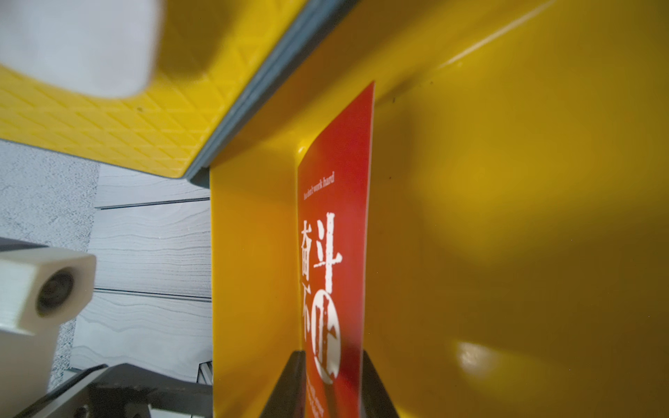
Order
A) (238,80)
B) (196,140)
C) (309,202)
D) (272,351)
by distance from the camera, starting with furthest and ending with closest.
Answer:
(272,351) > (309,202) > (196,140) > (238,80)

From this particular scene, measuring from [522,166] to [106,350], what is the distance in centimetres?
61.5

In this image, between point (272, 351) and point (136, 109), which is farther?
point (272, 351)

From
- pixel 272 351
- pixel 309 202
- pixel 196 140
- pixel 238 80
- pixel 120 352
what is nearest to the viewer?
pixel 238 80

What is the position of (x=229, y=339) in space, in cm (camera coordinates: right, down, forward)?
(-5.2, 5.8, 12.2)

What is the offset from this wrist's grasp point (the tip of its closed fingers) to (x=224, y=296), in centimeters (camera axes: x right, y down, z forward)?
(-5.5, -1.3, 2.6)

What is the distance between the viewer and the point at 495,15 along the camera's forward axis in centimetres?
7.5

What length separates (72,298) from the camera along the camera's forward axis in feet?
0.381

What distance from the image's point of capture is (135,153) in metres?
0.098

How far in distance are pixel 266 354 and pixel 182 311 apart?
445 millimetres

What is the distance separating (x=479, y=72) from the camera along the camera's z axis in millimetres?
86

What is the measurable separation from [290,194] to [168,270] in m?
0.446

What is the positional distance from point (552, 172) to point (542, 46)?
3.7 centimetres

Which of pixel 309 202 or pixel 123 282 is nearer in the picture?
pixel 309 202

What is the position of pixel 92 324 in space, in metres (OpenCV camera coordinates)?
(-0.411, 0.169, 0.403)

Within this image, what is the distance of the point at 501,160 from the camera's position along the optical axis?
0.279 ft

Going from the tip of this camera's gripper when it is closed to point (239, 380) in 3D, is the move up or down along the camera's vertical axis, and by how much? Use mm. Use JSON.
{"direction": "down", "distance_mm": 29}

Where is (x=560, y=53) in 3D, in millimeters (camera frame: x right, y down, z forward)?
(70, -47, 71)

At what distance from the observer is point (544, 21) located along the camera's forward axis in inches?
2.85

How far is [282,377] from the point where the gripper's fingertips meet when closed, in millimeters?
25

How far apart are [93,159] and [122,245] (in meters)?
0.432

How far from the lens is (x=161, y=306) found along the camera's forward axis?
457 millimetres

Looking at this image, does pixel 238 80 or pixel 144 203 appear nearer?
pixel 238 80

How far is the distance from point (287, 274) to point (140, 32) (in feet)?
0.398

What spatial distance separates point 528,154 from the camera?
0.079m

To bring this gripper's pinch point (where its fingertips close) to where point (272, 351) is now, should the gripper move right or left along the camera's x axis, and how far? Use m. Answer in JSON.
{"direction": "left", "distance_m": 0.034}

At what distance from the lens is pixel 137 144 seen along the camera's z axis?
9.1 centimetres
